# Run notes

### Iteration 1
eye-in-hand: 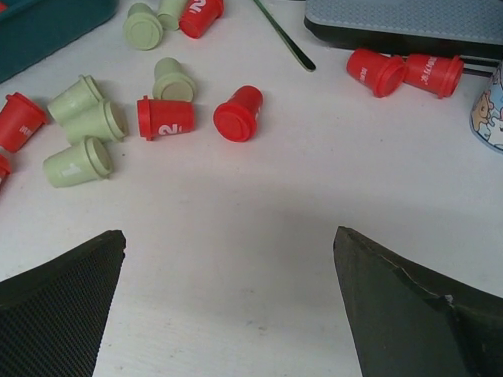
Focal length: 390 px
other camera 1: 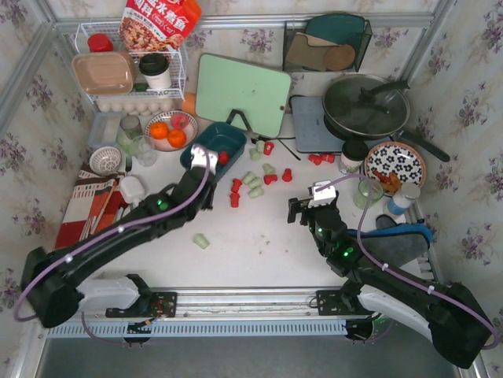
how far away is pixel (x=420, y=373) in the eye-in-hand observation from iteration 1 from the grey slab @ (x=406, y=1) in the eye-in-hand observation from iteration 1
343 mm
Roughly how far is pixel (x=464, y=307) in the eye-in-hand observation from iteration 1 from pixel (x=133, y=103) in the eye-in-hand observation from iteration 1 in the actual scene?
321 mm

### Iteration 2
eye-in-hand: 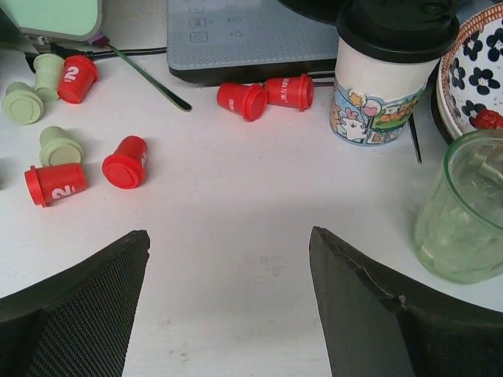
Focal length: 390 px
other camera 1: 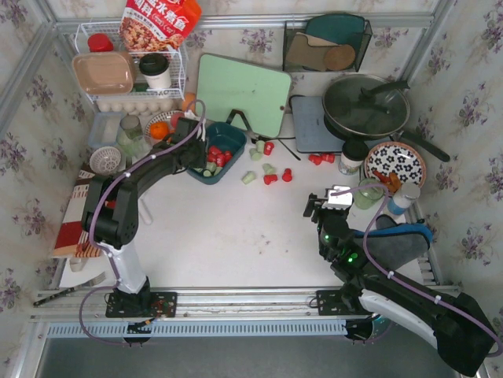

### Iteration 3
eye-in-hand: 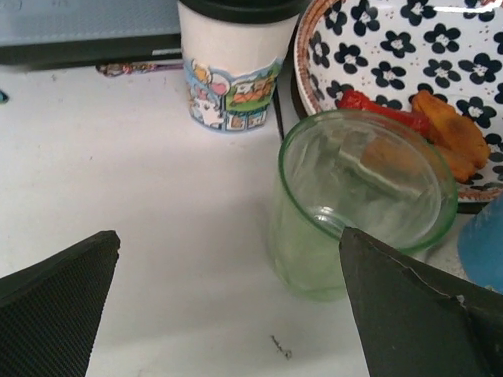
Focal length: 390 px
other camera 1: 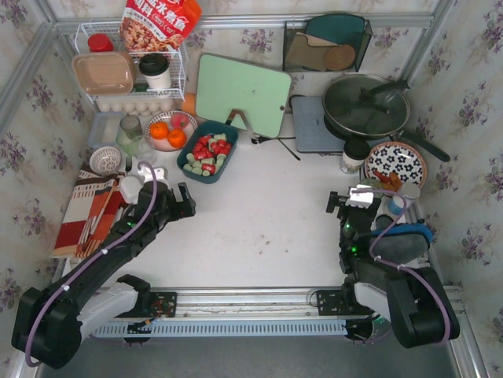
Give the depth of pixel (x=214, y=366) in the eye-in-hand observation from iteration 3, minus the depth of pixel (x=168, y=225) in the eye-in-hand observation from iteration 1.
-77 mm
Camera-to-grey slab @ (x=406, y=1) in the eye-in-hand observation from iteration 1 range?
345 mm
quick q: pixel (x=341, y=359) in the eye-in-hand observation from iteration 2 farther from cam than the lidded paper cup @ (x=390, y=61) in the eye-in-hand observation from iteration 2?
no
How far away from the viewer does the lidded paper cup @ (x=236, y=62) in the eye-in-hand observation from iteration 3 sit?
246 mm
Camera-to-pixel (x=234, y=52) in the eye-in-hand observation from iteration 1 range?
379 mm
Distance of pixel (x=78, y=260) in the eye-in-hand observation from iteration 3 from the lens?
113 mm
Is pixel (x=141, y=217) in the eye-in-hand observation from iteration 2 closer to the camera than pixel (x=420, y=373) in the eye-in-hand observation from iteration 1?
no
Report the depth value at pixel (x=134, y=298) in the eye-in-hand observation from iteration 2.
131 mm
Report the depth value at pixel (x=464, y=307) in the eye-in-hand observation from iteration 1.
75 mm
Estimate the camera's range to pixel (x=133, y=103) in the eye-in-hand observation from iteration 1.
345 mm
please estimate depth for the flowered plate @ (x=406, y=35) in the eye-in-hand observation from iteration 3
325 mm
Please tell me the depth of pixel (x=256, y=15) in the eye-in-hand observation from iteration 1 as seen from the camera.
406 mm
